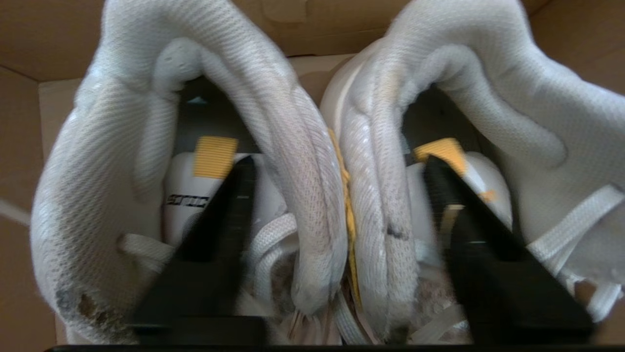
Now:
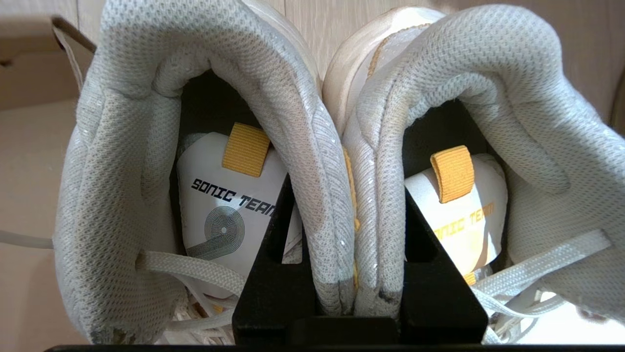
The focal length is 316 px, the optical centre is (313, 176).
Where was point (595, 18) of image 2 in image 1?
out of view
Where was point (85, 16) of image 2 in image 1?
out of view
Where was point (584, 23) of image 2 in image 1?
out of view
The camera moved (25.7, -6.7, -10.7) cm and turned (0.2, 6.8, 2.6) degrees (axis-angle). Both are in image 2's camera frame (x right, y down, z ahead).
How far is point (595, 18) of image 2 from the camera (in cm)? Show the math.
In image 1: out of view, so can't triangulate
Depth ≈ 40.6 cm
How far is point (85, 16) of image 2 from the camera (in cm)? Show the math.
In image 1: out of view, so can't triangulate
Depth ≈ 31.7 cm
